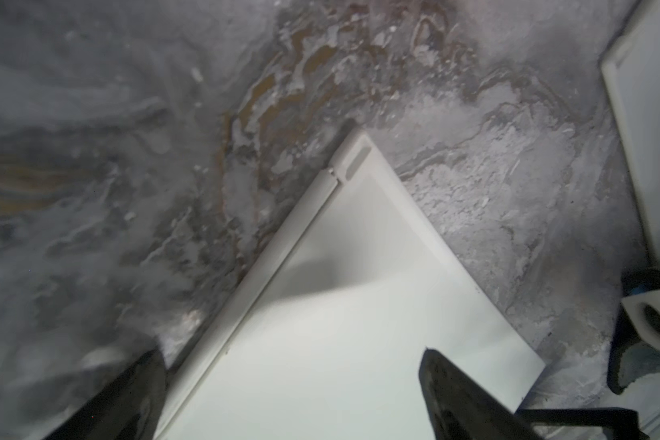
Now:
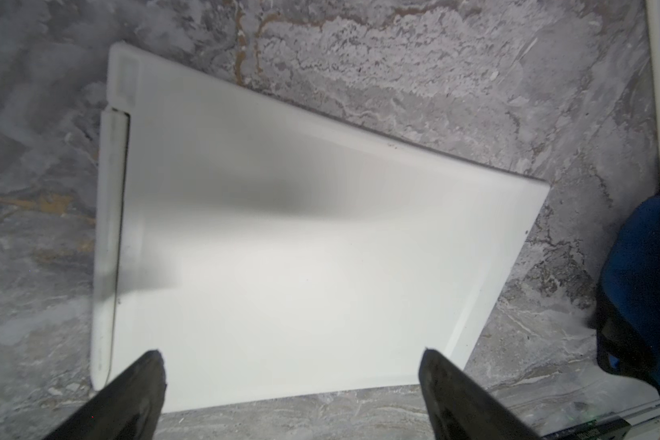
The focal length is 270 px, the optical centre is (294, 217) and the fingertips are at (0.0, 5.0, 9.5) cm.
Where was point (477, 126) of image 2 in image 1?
[475, 247]
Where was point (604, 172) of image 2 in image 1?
[594, 241]
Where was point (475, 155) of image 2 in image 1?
[477, 271]
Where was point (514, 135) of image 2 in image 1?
[510, 242]
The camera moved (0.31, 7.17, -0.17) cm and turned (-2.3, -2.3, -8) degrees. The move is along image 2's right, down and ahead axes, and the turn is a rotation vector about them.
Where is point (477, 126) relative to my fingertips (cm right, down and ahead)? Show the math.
Match in image 1: (475, 247)
Lens distortion: small
With the camera's turn undone = (475, 247) rotated by (2.3, 2.3, 8) degrees = (485, 263)
Disparity in y = 263 - 126 = 137 px
Pixels from centre = 263 - 217 = 46 px
Depth = (focal length * move down - pixels from centre * move ahead) / disparity = (270 * 7.17 - 46 * (-0.17)) / 137 = (1935.9 - (-7.82)) / 137 = 1943.72 / 137 = 14.2 cm
Right of the camera ~ 9.6 cm
Down from the camera ~ -4.5 cm
From the fingertips = (right, down, depth) - fingertips = (9.6, -4.5, 14.2) - (0.0, 5.0, 9.5) = (9.6, -9.5, 4.7) cm
Between the fingers? no
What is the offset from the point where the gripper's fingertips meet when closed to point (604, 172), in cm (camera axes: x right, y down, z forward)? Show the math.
Match in image 1: (594, 241)
Lens distortion: small
With the camera's turn undone = (594, 241) rotated by (2.3, 2.3, 8) degrees = (611, 275)
Disparity in y = 275 - 172 = 103 px
Pixels from centre = 275 - 217 = 58 px
Depth = (focal length * move down - pixels from centre * move ahead) / disparity = (270 * 7.17 - 58 * (-0.17)) / 103 = (1935.9 - (-9.86)) / 103 = 1945.76 / 103 = 18.9 cm
Right of the camera ~ 21.8 cm
Down from the camera ~ -2.9 cm
From the fingertips = (right, down, depth) - fingertips = (21.8, -2.9, 18.9) - (0.0, 5.0, 9.5) = (21.8, -7.9, 9.4) cm
Between the fingers? no
